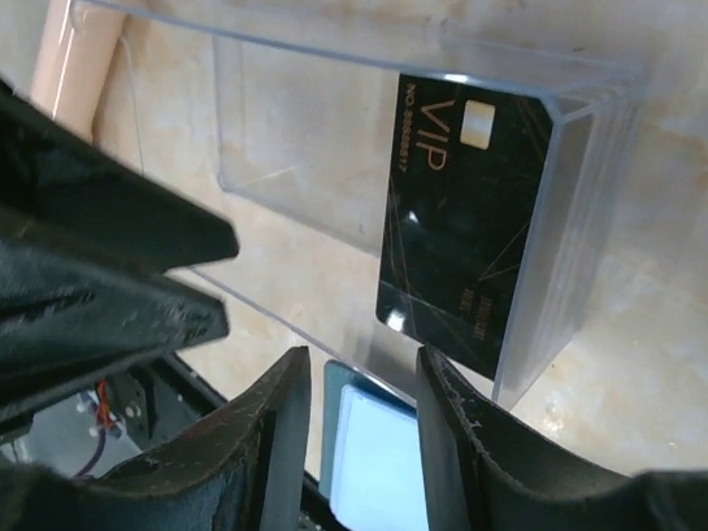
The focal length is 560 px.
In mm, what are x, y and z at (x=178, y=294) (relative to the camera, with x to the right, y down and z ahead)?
(-46, 8, 150)

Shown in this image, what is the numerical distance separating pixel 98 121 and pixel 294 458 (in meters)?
0.33

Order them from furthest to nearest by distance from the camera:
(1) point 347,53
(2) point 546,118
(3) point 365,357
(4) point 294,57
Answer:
1. (3) point 365,357
2. (4) point 294,57
3. (1) point 347,53
4. (2) point 546,118

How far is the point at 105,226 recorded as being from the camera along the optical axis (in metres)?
0.18

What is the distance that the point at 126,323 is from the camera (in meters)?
0.15

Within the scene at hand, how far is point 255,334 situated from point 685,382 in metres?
0.23

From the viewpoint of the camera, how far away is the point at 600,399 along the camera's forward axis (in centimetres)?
19.2

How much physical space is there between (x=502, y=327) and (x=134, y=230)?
11.9cm

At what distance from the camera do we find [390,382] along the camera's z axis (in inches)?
10.39

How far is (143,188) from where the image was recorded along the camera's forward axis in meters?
0.18

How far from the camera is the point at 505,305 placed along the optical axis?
0.16 meters

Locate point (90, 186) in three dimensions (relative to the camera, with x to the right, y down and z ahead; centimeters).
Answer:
(-8.0, -2.4, 17.5)

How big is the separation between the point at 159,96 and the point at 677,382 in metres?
0.28

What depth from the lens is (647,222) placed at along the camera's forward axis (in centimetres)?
16.2

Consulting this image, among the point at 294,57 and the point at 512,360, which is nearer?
the point at 512,360

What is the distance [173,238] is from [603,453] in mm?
169

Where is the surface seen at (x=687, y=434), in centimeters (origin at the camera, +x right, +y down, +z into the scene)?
(10.8, 5.5, 17.5)

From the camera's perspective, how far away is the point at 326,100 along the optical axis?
231mm

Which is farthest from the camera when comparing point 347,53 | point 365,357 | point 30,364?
point 365,357

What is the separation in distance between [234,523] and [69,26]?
0.30 m

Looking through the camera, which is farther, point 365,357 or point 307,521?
point 307,521

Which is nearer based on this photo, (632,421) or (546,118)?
(546,118)

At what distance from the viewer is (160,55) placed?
0.30m
